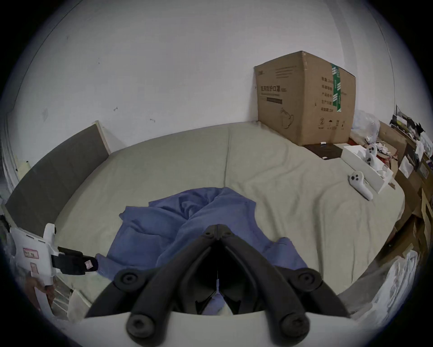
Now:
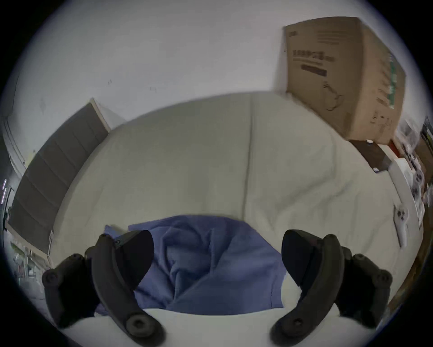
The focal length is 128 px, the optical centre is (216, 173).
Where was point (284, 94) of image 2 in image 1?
[255, 123]
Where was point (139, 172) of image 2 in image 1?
[151, 174]
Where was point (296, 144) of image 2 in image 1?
[257, 151]
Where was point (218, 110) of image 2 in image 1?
[205, 137]
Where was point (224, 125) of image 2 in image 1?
[210, 146]
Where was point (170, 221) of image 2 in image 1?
[180, 193]
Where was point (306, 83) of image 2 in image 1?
[269, 112]
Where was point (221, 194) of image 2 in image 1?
[211, 178]
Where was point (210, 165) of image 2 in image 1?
[203, 166]
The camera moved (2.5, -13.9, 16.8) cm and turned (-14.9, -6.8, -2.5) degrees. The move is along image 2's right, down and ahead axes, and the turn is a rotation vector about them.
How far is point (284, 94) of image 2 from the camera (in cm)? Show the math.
Match in image 1: (255, 123)
Lens distortion: too large to triangulate
Depth by eye ≈ 62.3 cm
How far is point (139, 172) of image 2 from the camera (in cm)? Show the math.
Match in image 1: (151, 174)
Lens distortion: too large to triangulate
Depth by eye ≈ 35.6 cm
